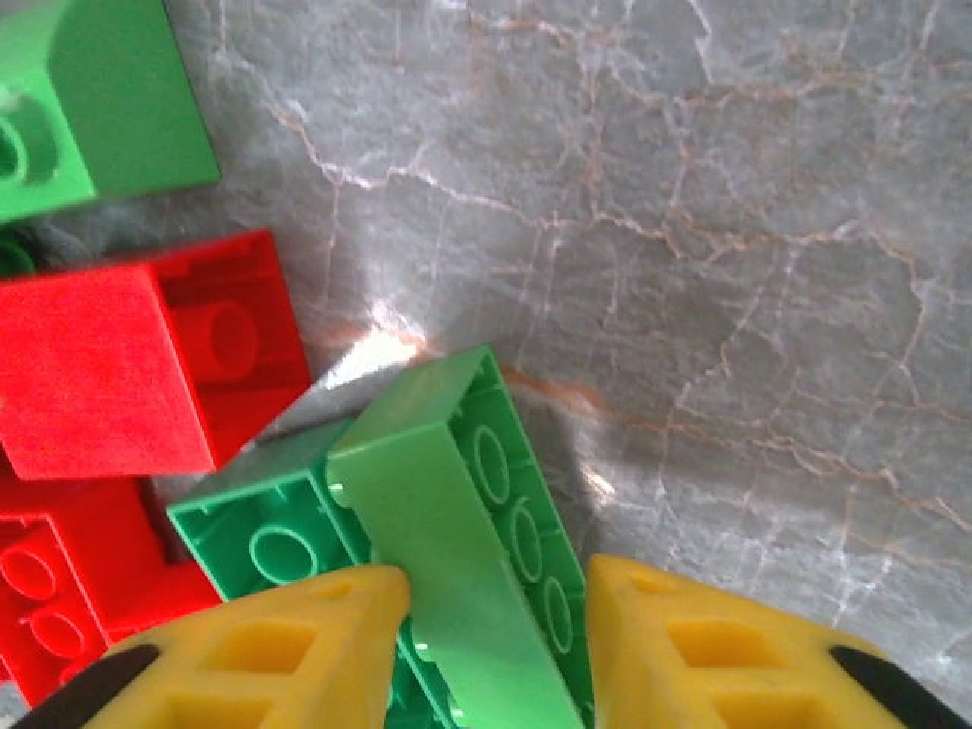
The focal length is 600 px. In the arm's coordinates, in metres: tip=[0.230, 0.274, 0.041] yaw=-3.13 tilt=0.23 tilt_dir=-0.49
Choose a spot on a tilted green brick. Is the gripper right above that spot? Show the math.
Tilted green brick: pixel (454, 503)
Spot straight below the gripper: (494, 582)
Gap right in the image: about -0.005 m
Gap up in the image: about 0.018 m
Image right, in the arm's axes = (cos(yaw), sin(yaw)) = (cos(-3.13), sin(-3.13)) = (-1.000, -0.012)
Image up, in the arm's axes = (-sin(yaw), cos(yaw)) = (0.012, -1.000)
Move = gap right * image right + gap up * image up = -0.005 * (-1.000, -0.012) + 0.018 * (0.012, -1.000) = (0.005, -0.018) m
Goal = tip + move = (0.230, 0.274) + (0.005, -0.018) = (0.235, 0.256) m
Length of the move = sqrt(0.005^2 + (-0.018)^2) = 0.019 m
Lined up (within 0.02 m)? 0.019 < 0.02, so yes
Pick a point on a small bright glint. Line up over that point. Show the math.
Small bright glint: pixel (380, 334)
Spot straight below the gripper: (494, 582)
Gap right in the image: about -0.027 m
Gap up in the image: about 0.032 m
Image right, in the arm's axes = (cos(yaw), sin(yaw)) = (cos(-3.13), sin(-3.13)) = (-1.000, -0.012)
Image up, in the arm's axes = (-sin(yaw), cos(yaw)) = (0.012, -1.000)
Move = gap right * image right + gap up * image up = -0.027 * (-1.000, -0.012) + 0.032 * (0.012, -1.000) = (0.027, -0.032) m
Goal = tip + move = (0.230, 0.274) + (0.027, -0.032) = (0.257, 0.242) m
Length of the move = sqrt(0.027^2 + (-0.032)^2) = 0.042 m
Already lined up (within 0.02 m)? 0.042 >= 0.02, so no
